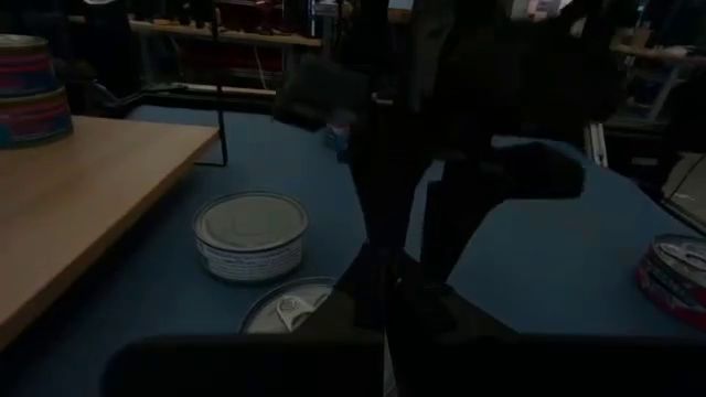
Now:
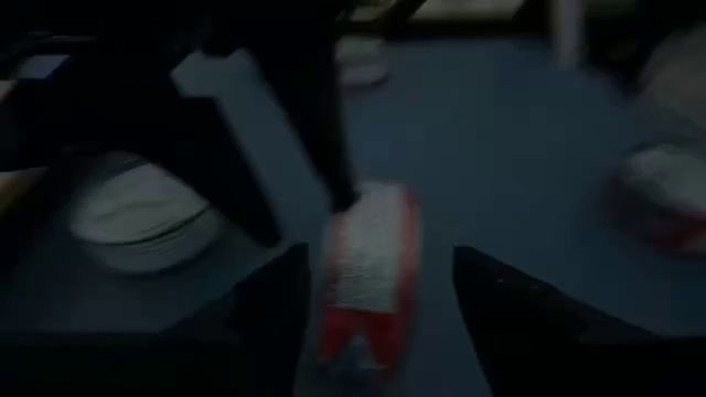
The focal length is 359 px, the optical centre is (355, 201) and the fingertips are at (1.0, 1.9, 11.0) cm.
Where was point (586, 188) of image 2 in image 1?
[620, 265]
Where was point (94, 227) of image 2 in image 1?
[209, 231]
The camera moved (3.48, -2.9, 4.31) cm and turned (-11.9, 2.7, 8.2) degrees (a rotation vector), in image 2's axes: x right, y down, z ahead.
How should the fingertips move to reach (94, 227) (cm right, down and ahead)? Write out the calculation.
In image 1: (209, 231)
Lens distortion: small
Without the rotation = (209, 231) rotated by (11.9, -2.7, -8.2) degrees = (190, 178)
Disparity in x = 190 - 94 = 96 px
Pixels from centre = 190 - 355 = -165 px
Depth = (focal length · move right - pixels from centre · move ahead) / disparity = (359 · 3.48 - (-165) · 4.31) / 96 = (1249.32 - (-711.15)) / 96 = 1960.47 / 96 = 20.4 cm
Right of the camera ≈ -15.0 cm
Down from the camera ≈ 1.5 cm
Offset = (right, down, depth) - fingertips = (-15.0, 1.5, 20.4) - (1.0, 1.9, 11.0) = (-16.0, -0.4, 9.4) cm
Between the fingers? no
